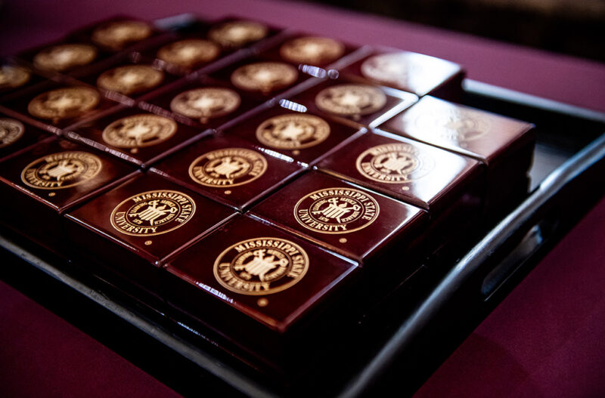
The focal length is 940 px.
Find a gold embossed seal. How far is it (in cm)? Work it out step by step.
Pixel: (261, 266)
Edge pixels: (214, 271), (308, 260)
Span in pixels = √((308 - 214)² + (271 - 260)²) = 95 px
Physical span ≈ 4.3 cm
Distance = focal length × physical span / span in pixels = 940 × 4.3 / 95 = 42.5 cm
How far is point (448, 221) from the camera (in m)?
0.483
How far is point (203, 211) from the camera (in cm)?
47.0
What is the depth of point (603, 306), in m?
0.481
